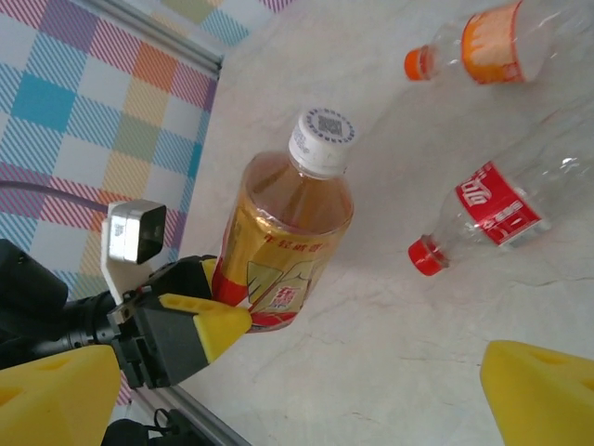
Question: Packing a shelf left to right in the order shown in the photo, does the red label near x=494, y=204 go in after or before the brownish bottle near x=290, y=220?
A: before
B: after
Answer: B

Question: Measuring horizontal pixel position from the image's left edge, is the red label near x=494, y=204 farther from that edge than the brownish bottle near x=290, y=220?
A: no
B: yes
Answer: B

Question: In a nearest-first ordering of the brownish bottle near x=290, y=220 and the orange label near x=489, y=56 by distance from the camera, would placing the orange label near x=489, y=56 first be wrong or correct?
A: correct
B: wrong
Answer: B

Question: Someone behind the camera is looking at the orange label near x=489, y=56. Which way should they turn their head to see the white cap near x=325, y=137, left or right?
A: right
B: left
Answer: B

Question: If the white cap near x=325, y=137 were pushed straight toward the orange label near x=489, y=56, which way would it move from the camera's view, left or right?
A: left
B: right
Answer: B

